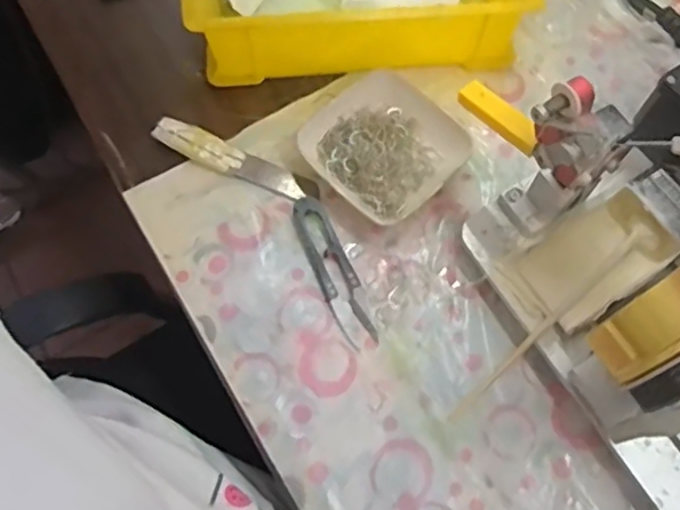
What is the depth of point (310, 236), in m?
0.42
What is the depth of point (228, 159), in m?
0.45
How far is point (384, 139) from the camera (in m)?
0.45
